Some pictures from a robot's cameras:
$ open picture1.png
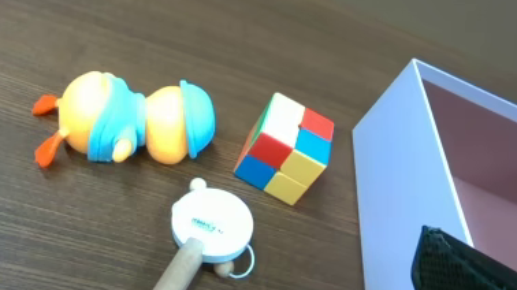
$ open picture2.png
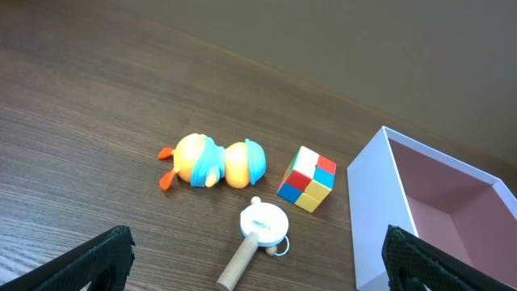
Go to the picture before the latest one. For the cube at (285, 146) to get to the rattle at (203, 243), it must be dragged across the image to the left.
